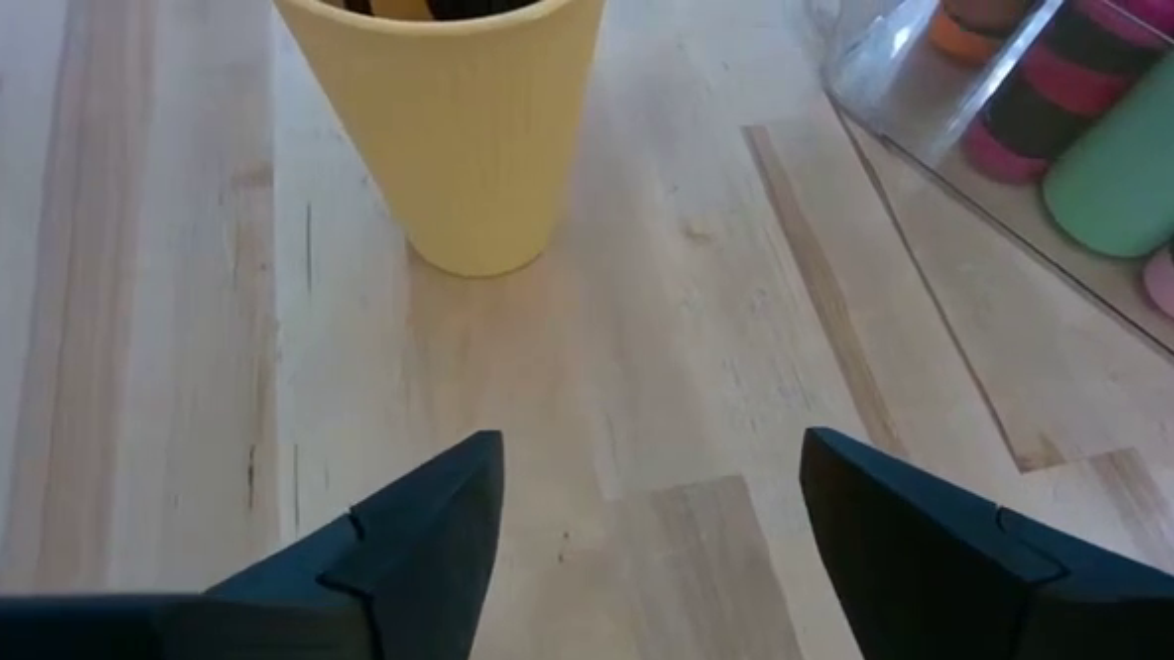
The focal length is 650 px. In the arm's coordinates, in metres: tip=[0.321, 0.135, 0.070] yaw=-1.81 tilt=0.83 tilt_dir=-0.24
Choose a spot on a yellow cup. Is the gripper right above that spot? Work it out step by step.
Yellow cup: pixel (455, 92)
Spot straight below the gripper: (643, 552)
Gap right in the picture ≈ -0.044 m
Gap up in the picture ≈ 0.078 m
Picture right, in the arm's axes = (cos(yaw), sin(yaw)) = (cos(-1.81), sin(-1.81)) = (-0.237, -0.972)
Picture up, in the arm's axes = (-sin(yaw), cos(yaw)) = (0.972, -0.237)
Move = gap right · picture right + gap up · picture up = -0.044 · (-0.237, -0.972) + 0.078 · (0.972, -0.237) = (0.086, 0.024) m
New position = tip + move = (0.321, 0.135) + (0.086, 0.024) = (0.407, 0.159) m
Distance to move = √(0.086² + 0.024²) = 0.089 m
Lined up (within 0.02 m)? 0.089 ≥ 0.02, so no
